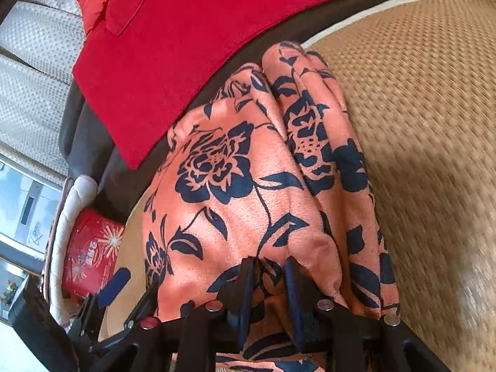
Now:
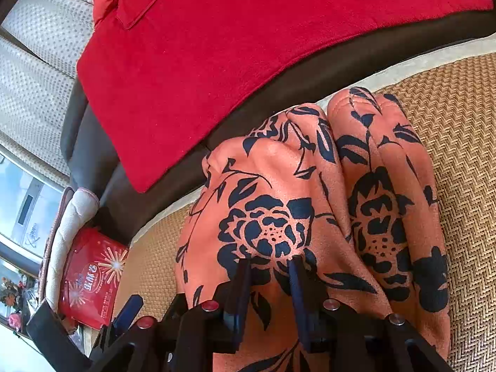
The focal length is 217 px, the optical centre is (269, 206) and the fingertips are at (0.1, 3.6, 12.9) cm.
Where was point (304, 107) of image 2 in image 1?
[243, 67]
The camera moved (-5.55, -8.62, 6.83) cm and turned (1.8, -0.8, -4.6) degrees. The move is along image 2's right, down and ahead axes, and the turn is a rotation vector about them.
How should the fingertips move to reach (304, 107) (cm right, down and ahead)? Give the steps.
Match in image 1: (243, 67)
Lens distortion: too large to triangulate
Depth ≈ 15.0 cm
Right of the camera ≈ 2.7 cm
Down from the camera ≈ -7.5 cm
Offset = (right, down, depth) − fingertips = (2.7, -7.5, 15.0) − (0.1, 3.6, 12.9) = (2.6, -11.1, 2.1) cm
Would the fingertips close on that exact spot? no
